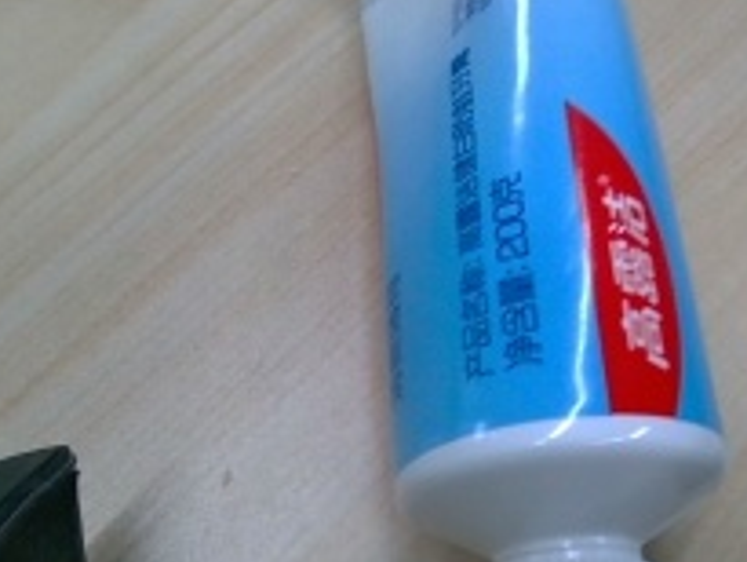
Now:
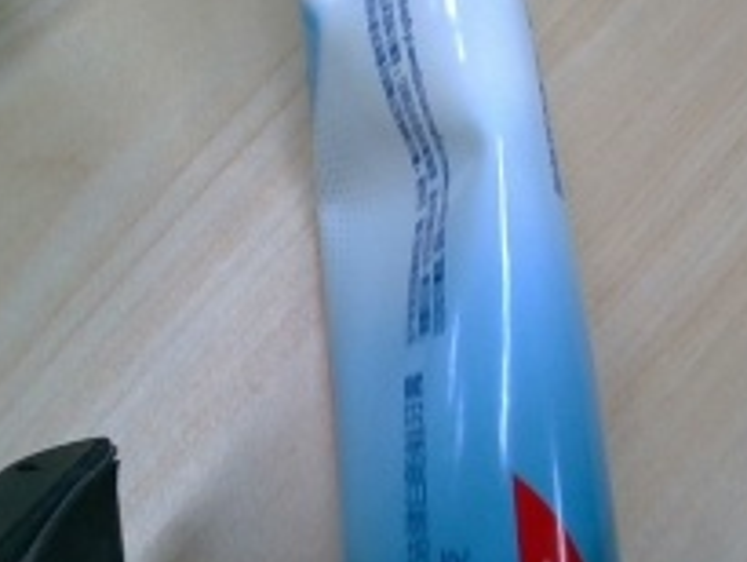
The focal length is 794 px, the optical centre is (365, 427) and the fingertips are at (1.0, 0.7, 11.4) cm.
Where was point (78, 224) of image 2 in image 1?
[132, 38]
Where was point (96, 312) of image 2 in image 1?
[145, 107]
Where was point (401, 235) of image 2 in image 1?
out of view
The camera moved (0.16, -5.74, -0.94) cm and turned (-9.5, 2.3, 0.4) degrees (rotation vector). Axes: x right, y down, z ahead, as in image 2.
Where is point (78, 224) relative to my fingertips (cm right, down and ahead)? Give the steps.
In image 1: (132, 38)
Lens distortion: small
Without the rotation = (132, 38) rotated by (9.5, -2.3, -0.4) degrees = (67, -147)
Parallax in y = -147 - 224 = -371 px
Pixels from centre = -147 - 427 = -574 px
Depth = (focal length · move down - pixels from centre · move ahead) / parallax = (794 · (-5.74) - (-574) · (-0.94)) / (-371) = (-4557.56 - 539.56) / (-371) = -5097.12 / (-371) = 13.7 cm
Right of the camera = (x - centre x) · depth / focal length = (78 - 365) · 13.7 / 794 = -5.0 cm
Down from the camera = (y - centre y) · depth / focal length = (224 - 427) · 13.7 / 794 = -3.5 cm
From the fingertips = (right, down, depth) - fingertips = (-5.0, -3.5, 13.7) - (1.0, 0.7, 11.4) = (-6.0, -4.2, 2.3) cm
Is that point where the fingertips would close? no
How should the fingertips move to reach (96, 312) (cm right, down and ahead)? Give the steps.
In image 1: (145, 107)
Lens distortion: small
Without the rotation = (145, 107) rotated by (9.5, -2.3, -0.4) degrees = (86, -62)
Parallax in y = -62 - 312 = -374 px
Pixels from centre = -62 - 427 = -489 px
Depth = (focal length · move down - pixels from centre · move ahead) / parallax = (794 · (-5.74) - (-489) · (-0.94)) / (-374) = (-4557.56 - 459.66) / (-374) = -5017.22 / (-374) = 13.4 cm
Right of the camera = (x - centre x) · depth / focal length = (96 - 365) · 13.4 / 794 = -4.5 cm
Down from the camera = (y - centre y) · depth / focal length = (312 - 427) · 13.4 / 794 = -1.9 cm
From the fingertips = (right, down, depth) - fingertips = (-4.5, -1.9, 13.4) - (1.0, 0.7, 11.4) = (-5.5, -2.6, 2.0) cm
Is that point where the fingertips would close? no
